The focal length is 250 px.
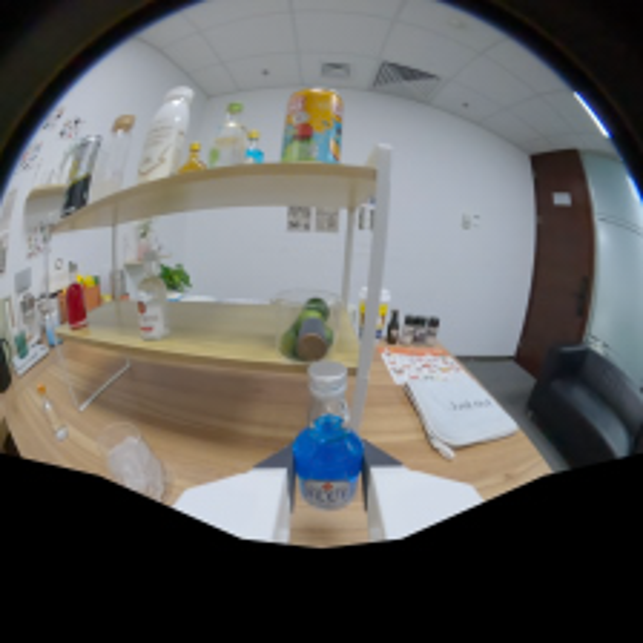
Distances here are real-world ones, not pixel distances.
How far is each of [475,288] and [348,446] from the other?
2.50 m

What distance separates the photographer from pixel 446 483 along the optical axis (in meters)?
0.07

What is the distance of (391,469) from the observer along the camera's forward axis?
0.288 ft

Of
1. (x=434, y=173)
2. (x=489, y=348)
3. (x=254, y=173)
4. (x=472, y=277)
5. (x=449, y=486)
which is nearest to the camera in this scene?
(x=449, y=486)

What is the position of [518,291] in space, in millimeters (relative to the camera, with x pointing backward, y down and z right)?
(-2082, -347, 2135)

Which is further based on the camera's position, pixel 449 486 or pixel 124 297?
pixel 124 297

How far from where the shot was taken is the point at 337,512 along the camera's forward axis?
217mm

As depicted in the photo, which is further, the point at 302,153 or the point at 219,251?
the point at 219,251

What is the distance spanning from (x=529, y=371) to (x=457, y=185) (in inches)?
83.35

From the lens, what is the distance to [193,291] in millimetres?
2066

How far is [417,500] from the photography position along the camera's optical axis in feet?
0.20

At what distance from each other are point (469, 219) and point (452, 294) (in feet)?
2.42

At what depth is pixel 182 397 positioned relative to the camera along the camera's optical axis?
0.39 metres

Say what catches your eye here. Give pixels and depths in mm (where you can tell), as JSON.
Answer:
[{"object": "dark chair", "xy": [592, 403]}, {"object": "dark door", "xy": [564, 245]}, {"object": "red bottle", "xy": [76, 305]}, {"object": "printed booklet", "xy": [457, 406], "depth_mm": 383}, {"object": "tall printed can", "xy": [311, 127], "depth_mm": 165}, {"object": "green can", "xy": [308, 328], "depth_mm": 170}]

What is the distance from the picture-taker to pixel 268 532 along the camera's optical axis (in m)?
0.05

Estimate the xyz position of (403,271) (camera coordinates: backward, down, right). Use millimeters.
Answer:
(-2034, -444, 696)

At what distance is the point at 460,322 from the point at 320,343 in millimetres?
2450

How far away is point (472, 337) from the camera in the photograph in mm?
2251
